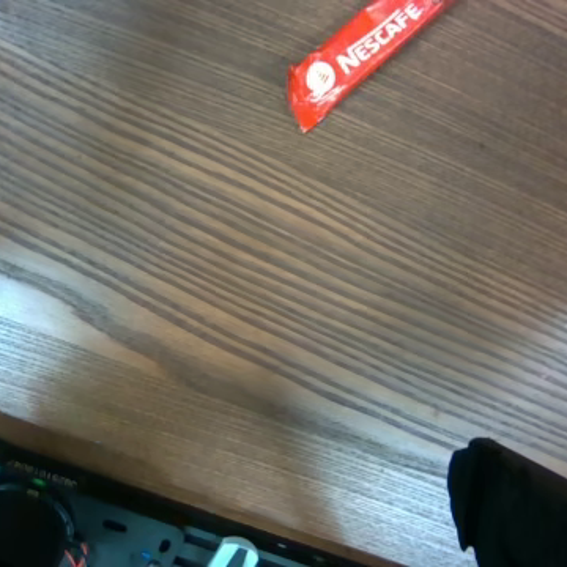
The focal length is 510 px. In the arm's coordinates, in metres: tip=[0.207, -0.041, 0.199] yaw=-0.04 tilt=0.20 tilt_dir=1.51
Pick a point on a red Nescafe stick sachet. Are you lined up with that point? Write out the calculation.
Red Nescafe stick sachet: pixel (336, 68)
Where the gripper would land: (214, 249)
Offset right in the image ≈ 0.062 m
Offset up in the image ≈ 0.100 m
Image right, in the arm's axes = (cos(yaw), sin(yaw)) = (cos(-0.04), sin(-0.04)) = (0.999, -0.040)
Image up, in the arm's axes = (-sin(yaw), cos(yaw)) = (0.040, 0.999)
Move = offset right · image right + offset up · image up = 0.062 · (0.999, -0.040) + 0.100 · (0.040, 0.999) = (0.066, 0.097) m
Goal = tip + move = (0.207, -0.041) + (0.066, 0.097) = (0.273, 0.056) m
Distance to move = √(0.066² + 0.097²) = 0.117 m
Lined up (within 0.02 m)? 0.117 ≥ 0.02, so no
